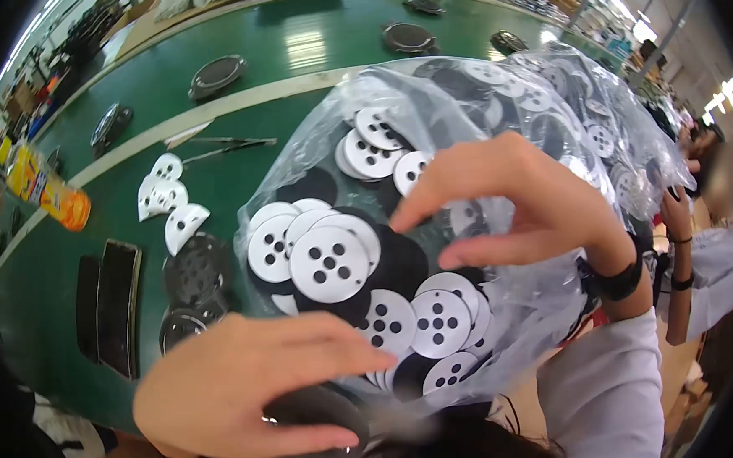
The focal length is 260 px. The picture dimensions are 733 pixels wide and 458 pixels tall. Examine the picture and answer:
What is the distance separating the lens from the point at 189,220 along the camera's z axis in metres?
0.23

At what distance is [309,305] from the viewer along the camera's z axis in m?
0.20

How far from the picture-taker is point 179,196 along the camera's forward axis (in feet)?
0.80

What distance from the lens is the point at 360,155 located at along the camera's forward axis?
25.7 cm

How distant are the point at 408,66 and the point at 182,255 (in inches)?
13.62

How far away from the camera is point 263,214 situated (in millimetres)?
242

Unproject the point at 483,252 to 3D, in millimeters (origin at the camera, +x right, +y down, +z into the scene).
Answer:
(64, 13, 130)

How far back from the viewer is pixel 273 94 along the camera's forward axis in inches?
11.86

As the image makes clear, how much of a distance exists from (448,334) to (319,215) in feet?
0.52

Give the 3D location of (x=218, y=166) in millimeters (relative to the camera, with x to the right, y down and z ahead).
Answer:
(-173, -71, 260)

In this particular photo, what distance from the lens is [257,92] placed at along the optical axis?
0.977ft

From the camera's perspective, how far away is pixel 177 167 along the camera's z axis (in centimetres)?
25.5

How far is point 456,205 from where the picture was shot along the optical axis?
256 mm

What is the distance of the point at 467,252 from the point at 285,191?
0.19m

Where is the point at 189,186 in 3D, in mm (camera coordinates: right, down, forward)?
(-209, -48, 251)

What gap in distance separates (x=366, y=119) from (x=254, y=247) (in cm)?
17.5
